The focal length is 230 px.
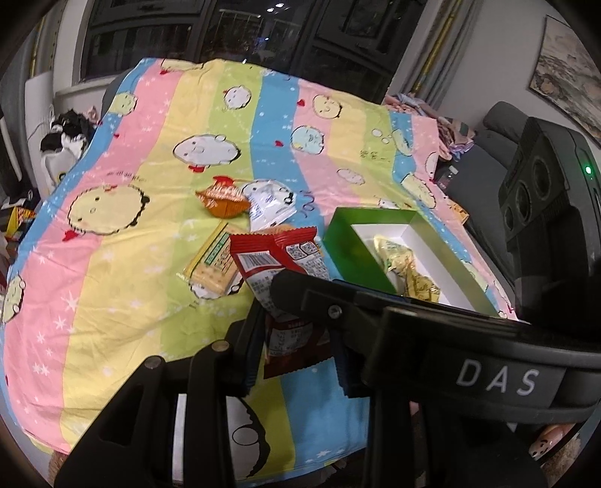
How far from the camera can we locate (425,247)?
398mm

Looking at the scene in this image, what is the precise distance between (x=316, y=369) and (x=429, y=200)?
2.448ft

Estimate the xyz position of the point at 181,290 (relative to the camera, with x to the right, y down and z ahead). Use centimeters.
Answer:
(-13.9, 5.2, 23.8)

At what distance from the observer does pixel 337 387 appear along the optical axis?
0.681ft

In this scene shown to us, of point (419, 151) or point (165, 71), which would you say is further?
point (419, 151)

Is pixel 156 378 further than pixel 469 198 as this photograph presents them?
No

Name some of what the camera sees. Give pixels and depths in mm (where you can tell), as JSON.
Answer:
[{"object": "green box", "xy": [353, 255], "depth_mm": 299}, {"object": "orange pack", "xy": [223, 198], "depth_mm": 302}, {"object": "grey sofa", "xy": [503, 124]}, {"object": "white pack", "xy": [269, 204], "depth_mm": 327}, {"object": "red snack packet", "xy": [278, 258], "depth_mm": 126}]

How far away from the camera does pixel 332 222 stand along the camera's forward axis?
34.0 cm

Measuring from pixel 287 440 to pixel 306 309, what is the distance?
171 mm

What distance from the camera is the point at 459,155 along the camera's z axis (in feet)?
2.501

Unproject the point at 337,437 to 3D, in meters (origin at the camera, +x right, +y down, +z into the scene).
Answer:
(0.036, 0.191, 0.168)

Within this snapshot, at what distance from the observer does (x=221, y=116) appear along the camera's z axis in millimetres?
519

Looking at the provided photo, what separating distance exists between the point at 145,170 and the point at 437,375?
19.59 inches

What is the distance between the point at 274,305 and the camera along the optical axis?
0.105 metres

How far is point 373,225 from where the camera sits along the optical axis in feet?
1.282

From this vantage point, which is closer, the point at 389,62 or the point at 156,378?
the point at 156,378

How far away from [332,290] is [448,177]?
94.2 cm

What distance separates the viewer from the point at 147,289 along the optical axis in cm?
22.1
